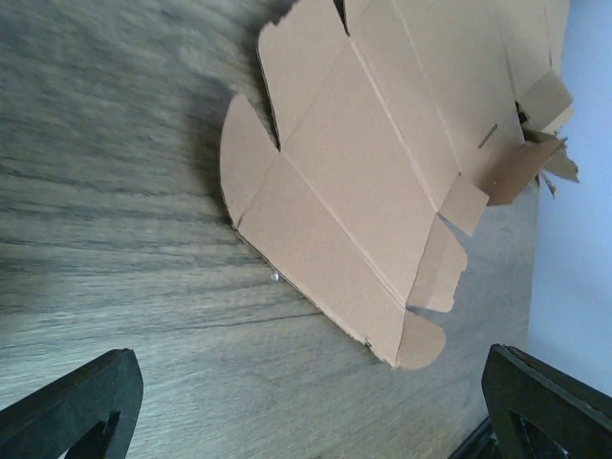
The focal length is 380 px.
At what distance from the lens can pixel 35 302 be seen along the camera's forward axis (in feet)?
0.368

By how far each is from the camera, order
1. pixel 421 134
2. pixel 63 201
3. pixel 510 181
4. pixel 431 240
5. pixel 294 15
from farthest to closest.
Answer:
pixel 510 181 > pixel 431 240 > pixel 421 134 > pixel 294 15 > pixel 63 201

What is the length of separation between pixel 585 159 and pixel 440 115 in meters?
0.510

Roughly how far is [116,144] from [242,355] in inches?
4.12

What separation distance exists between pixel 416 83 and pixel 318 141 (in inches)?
5.12

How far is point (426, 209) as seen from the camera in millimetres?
313

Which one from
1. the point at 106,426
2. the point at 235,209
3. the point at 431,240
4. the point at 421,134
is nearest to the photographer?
the point at 106,426

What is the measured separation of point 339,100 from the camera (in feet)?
0.712

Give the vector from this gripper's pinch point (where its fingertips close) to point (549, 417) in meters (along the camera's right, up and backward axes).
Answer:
(0.044, 0.000, 0.026)

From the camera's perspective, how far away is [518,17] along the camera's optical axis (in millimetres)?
322

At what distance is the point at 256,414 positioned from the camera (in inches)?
7.20

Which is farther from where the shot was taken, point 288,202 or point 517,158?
point 517,158

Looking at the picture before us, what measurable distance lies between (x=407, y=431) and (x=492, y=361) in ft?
0.867

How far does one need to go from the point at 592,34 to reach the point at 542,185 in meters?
0.278

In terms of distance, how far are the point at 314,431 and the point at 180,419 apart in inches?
3.74

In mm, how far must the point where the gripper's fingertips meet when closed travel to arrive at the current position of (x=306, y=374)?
122

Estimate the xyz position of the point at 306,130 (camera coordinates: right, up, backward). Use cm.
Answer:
(-0.2, 5.4, -19.6)

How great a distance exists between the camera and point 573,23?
2.252 ft

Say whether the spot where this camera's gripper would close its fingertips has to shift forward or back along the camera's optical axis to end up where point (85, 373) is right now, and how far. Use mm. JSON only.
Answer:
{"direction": "back", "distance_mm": 20}

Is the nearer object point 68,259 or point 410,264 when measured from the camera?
point 68,259

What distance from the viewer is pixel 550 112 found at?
0.359 meters

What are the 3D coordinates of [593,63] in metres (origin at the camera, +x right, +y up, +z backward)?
(0.507, 0.302, -0.662)

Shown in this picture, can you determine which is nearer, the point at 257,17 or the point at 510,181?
the point at 257,17

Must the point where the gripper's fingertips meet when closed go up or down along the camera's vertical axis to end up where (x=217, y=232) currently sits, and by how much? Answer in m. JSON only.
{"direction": "up", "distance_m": 0.035}

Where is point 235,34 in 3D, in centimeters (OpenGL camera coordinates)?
(-3.2, 8.5, -16.1)

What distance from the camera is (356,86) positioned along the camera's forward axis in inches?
9.00

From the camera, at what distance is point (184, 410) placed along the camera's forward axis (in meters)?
0.152
